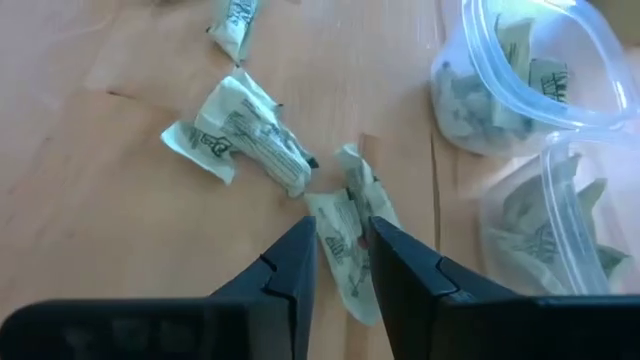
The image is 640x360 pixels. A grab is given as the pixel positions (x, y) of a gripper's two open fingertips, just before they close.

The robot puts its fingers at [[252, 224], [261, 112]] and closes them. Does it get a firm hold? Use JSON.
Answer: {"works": false, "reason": "finger_hits_object"}

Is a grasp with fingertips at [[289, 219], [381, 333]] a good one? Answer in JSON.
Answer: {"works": false, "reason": "slips"}

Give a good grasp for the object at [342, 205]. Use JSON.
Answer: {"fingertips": [[207, 203], [299, 131]]}

